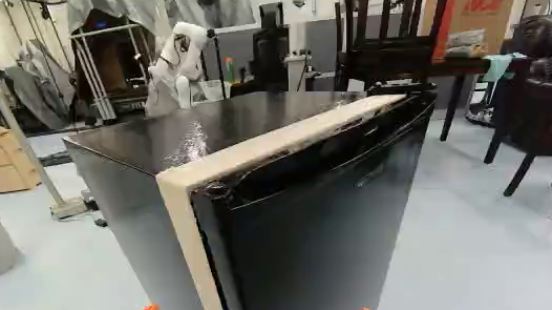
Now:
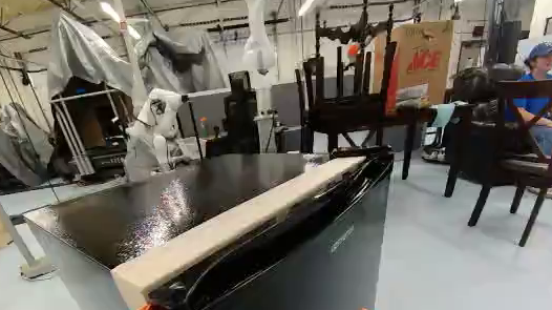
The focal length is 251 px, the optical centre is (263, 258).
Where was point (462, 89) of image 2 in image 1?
[522, 40]
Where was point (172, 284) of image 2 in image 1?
[213, 183]
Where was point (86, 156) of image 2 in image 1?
[107, 98]
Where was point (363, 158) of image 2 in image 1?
[403, 95]
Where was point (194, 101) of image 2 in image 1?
[221, 38]
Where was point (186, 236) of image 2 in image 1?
[225, 152]
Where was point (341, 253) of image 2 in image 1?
[366, 191]
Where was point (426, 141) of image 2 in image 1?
[474, 98]
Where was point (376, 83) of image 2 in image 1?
[426, 24]
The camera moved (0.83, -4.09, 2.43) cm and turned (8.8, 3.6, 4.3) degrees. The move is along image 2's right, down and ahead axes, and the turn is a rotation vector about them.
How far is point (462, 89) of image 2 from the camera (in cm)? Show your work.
Same point in image 1: (522, 40)
Lens distortion: too large to triangulate
Estimated depth ≈ 250.2 cm
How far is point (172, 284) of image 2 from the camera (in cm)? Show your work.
Same point in image 1: (213, 183)
Lens distortion: small
Without the rotation = (213, 183) rotated by (-8.8, -3.6, -4.3) degrees = (194, 227)
Disparity in y = 227 - 284 = -57 px
Pixels from centre = 227 - 258 = -31 px
Depth = (focal length * move down - pixels from centre * move ahead) / disparity = (251 * (-4.09) - (-31) * 2.43) / (-57) = (-1026.59 - (-75.33)) / (-57) = -951.26 / (-57) = 16.7 cm
